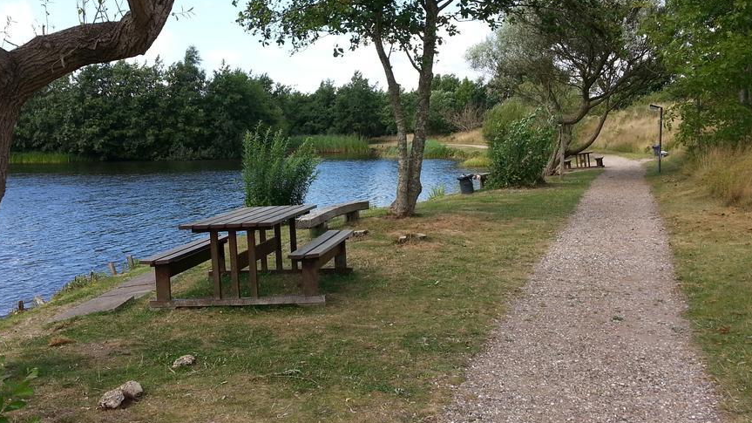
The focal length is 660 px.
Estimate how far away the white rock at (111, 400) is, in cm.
378.9
